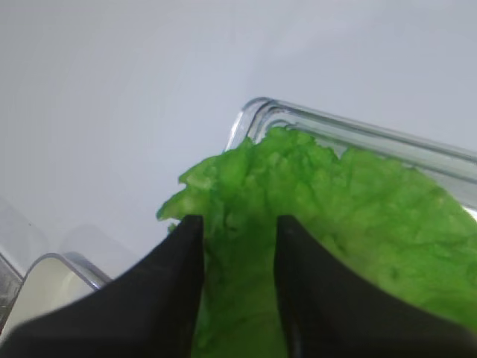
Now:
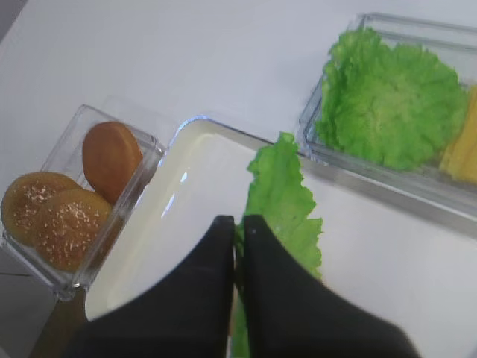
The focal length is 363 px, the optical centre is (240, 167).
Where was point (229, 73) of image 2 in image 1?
[116, 165]
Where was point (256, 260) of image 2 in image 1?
on the gripper
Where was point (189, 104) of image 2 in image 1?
[66, 214]
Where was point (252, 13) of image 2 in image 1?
[149, 64]
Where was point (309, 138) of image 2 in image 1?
out of view
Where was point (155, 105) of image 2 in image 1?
[29, 210]
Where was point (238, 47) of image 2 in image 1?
[129, 121]
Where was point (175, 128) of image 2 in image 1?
[47, 252]
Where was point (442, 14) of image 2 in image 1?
[445, 65]
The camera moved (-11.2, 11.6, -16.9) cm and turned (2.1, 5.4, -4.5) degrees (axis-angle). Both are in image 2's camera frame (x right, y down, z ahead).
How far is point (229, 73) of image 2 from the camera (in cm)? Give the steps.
Same point in image 1: (116, 165)
Lens distortion: small
Corrected for the turn = (116, 165) rotated by (-2.1, -5.4, 4.5) degrees = (76, 167)
Disparity in x = 76 − 229 = -153 px
Pixels from centre = 76 − 240 = -164 px
Depth = (focal length × move right − pixels from centre × move ahead) ÷ disparity = (363 × (-11.2) − (-164) × (-16.9)) ÷ (-153) = (-4065.6 − 2771.6) ÷ (-153) = -6837.2 ÷ (-153) = 44.7 cm
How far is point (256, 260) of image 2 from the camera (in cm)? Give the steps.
Same point in image 1: it moves with the camera, so can't triangulate
Estimated depth ≈ 8.7 cm
